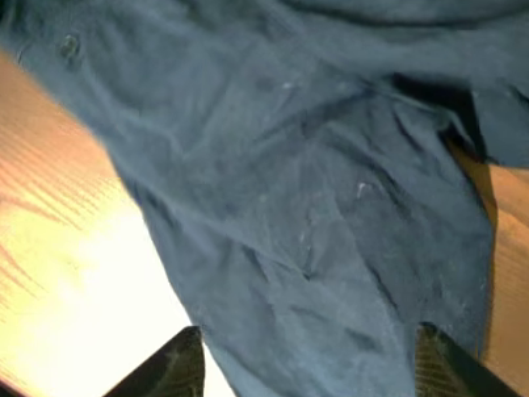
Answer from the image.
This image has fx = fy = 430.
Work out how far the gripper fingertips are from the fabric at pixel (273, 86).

26.3 centimeters

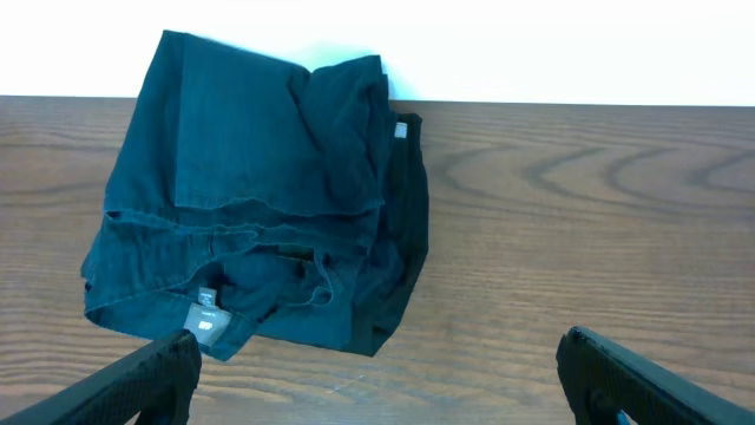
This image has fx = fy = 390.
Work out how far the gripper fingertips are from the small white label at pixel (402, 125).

34.5 centimeters

